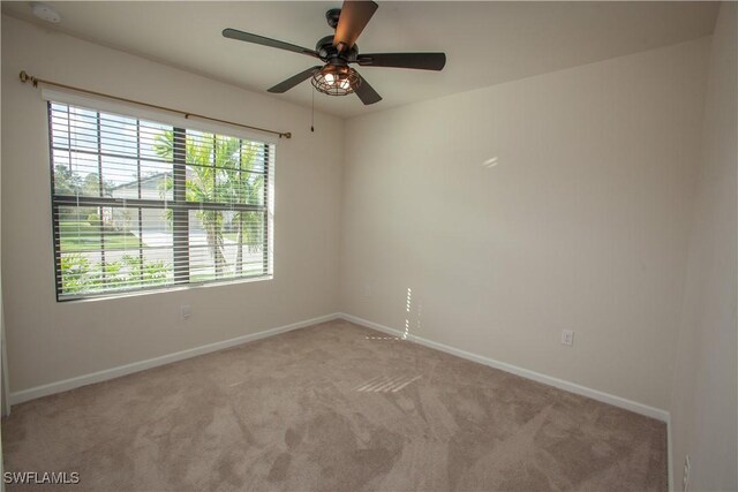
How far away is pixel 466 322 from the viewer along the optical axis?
3221 mm

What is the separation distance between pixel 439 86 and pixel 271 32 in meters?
1.45

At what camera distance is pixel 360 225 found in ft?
13.3

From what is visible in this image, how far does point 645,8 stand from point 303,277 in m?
3.39

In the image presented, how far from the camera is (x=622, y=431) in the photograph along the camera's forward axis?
85.7 inches

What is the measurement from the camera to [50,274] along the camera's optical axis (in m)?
2.36

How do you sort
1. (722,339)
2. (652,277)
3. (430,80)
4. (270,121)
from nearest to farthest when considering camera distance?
(722,339) → (652,277) → (430,80) → (270,121)

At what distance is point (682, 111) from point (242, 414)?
3.30 metres

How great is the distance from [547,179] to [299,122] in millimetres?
2427

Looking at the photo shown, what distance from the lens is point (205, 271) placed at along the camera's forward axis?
3178 millimetres

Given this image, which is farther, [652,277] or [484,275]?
[484,275]

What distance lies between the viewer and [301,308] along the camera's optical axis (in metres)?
3.94

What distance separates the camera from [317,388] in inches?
102

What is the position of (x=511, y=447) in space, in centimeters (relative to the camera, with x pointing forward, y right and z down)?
(200, 80, 114)

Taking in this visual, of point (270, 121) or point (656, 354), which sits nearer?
point (656, 354)

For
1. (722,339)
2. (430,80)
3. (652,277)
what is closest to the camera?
(722,339)

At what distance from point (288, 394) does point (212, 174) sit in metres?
1.97

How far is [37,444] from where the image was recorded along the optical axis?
1906mm

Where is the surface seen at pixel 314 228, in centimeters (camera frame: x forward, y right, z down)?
(397, -61, -19)

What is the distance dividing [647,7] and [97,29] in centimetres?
316

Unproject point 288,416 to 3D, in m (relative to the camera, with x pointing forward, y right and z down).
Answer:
(2.23, -0.50, 1.07)

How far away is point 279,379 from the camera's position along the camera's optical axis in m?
2.71

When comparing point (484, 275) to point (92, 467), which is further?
point (484, 275)
